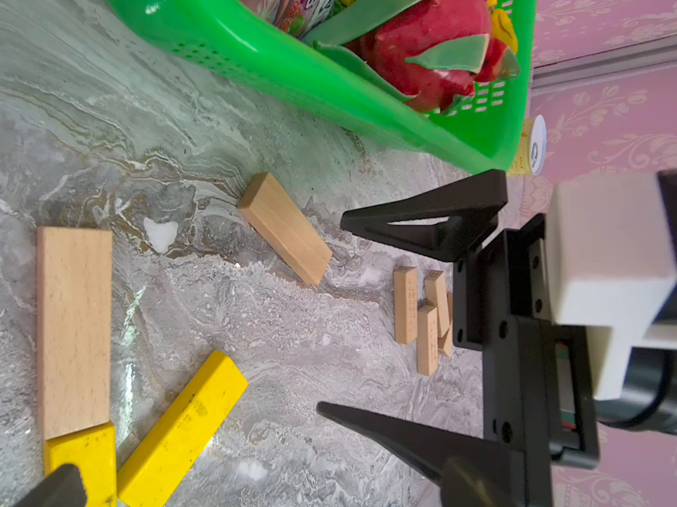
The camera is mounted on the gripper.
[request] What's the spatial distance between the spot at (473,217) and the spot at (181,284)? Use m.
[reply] Looks like 0.162 m.
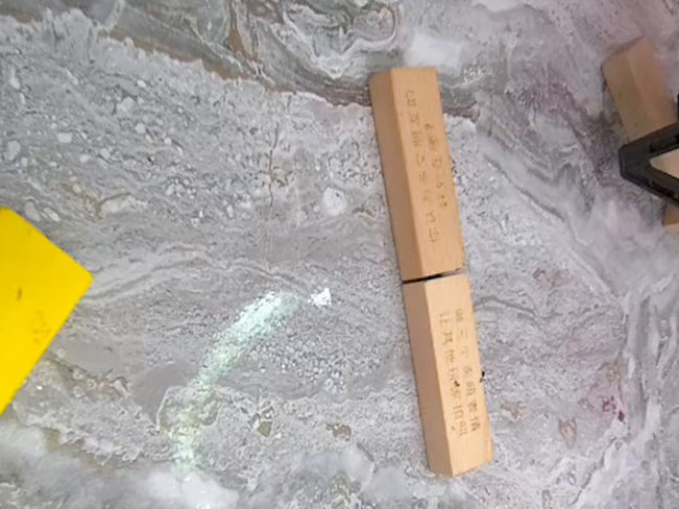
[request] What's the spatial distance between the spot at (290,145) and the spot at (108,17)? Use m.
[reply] Looks like 0.071 m.
